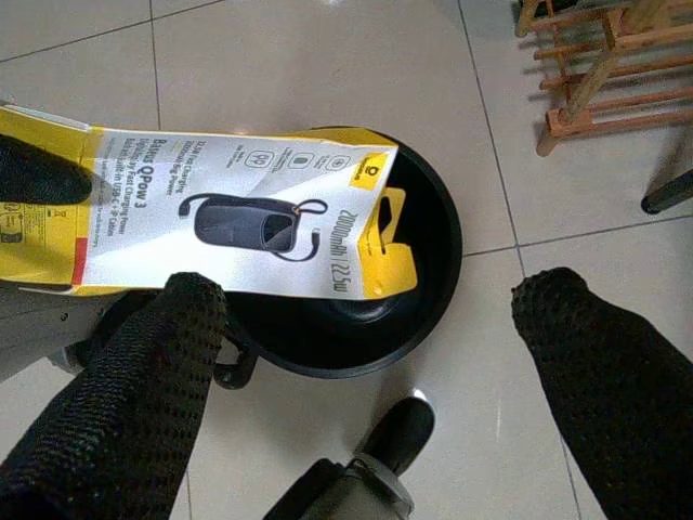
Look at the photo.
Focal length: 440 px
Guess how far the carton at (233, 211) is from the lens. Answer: about 216 mm
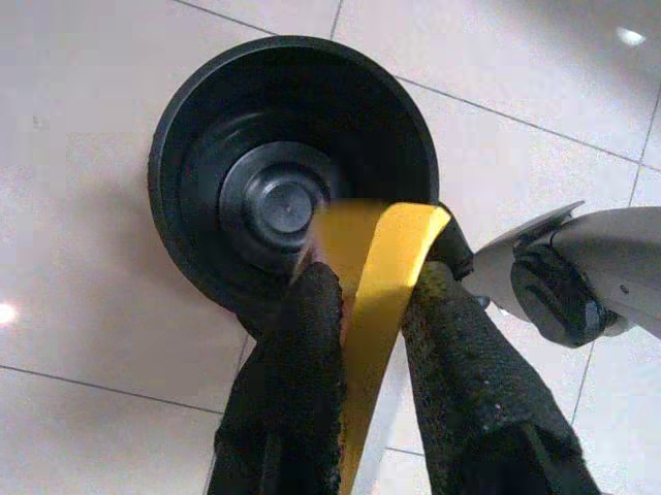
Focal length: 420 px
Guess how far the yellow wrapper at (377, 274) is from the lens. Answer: about 86 mm
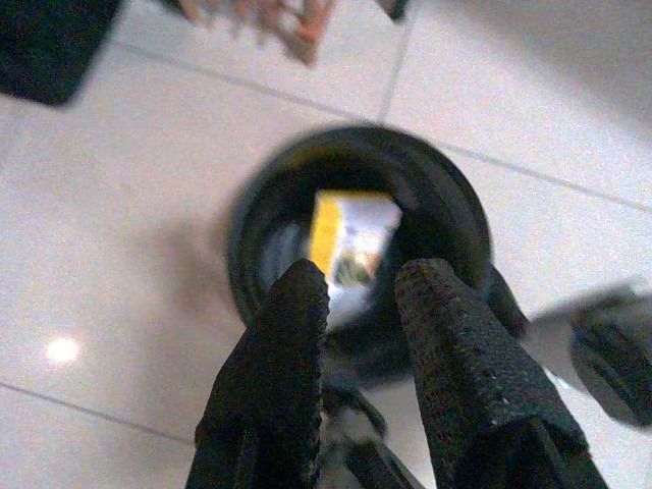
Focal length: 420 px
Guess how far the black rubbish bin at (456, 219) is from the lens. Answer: about 419 mm
